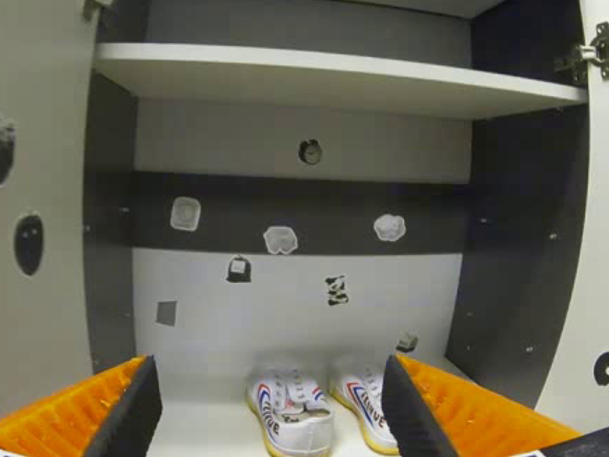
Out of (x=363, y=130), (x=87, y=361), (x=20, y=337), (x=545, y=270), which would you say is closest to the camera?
(x=20, y=337)

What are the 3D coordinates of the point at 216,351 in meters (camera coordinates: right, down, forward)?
(-0.129, 0.216, 0.648)

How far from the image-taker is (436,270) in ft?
2.266

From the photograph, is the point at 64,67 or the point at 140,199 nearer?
the point at 64,67

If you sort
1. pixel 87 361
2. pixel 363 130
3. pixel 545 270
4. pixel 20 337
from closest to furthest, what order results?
pixel 20 337 < pixel 87 361 < pixel 545 270 < pixel 363 130

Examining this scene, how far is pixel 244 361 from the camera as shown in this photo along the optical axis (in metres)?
0.660

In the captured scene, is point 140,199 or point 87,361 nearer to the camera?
point 87,361

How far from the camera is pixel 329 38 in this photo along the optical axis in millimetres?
591

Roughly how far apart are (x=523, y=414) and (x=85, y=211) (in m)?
0.402

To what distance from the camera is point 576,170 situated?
1.435 ft

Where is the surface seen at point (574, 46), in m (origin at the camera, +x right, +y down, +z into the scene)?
(0.317, -0.221, 0.403)

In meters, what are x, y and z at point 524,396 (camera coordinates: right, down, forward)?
(0.291, 0.262, 0.506)

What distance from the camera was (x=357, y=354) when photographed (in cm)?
69.2

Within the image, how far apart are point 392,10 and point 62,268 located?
0.604m

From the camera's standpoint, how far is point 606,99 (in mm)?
355

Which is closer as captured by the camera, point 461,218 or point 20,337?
point 20,337

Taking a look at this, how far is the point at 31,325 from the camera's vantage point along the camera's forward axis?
0.228 metres

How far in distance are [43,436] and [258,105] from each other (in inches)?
22.26

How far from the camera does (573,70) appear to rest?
40.8cm

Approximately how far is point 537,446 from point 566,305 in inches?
17.51

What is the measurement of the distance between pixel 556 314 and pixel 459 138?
0.342 meters

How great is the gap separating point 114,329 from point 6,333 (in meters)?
0.342

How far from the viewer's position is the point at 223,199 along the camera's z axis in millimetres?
607
